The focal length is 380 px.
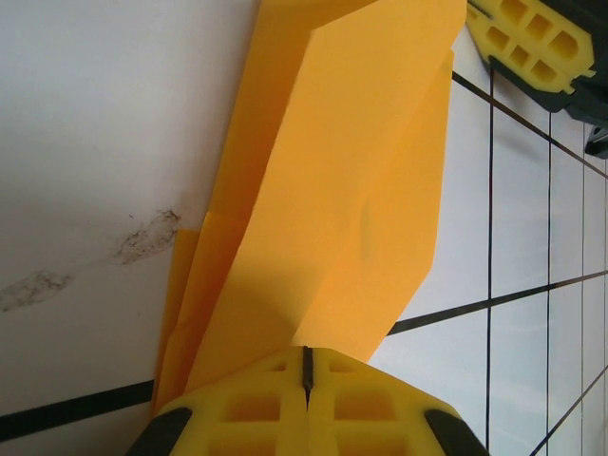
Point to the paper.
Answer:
(351,171)

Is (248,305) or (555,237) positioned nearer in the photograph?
(248,305)

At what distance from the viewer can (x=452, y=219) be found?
6.17 inches

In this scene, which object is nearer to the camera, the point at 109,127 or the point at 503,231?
the point at 109,127

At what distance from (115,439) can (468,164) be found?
16.2 cm

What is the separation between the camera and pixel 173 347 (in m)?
0.07

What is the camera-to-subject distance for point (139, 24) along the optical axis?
2.80 inches

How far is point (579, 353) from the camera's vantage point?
30.8cm

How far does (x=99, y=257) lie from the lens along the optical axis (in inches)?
2.63

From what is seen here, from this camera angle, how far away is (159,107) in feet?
0.24

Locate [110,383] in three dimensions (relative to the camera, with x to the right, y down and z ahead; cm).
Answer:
(-3.5, 2.8, 6.8)

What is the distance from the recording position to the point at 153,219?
7.3 cm

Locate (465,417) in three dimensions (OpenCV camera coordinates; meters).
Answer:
(0.073, 0.084, 0.167)

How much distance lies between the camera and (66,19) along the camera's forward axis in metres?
0.06

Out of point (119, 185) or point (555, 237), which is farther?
point (555, 237)

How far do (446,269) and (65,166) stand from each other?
0.450 ft

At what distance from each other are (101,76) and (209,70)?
0.02 metres

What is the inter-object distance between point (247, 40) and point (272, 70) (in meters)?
0.01
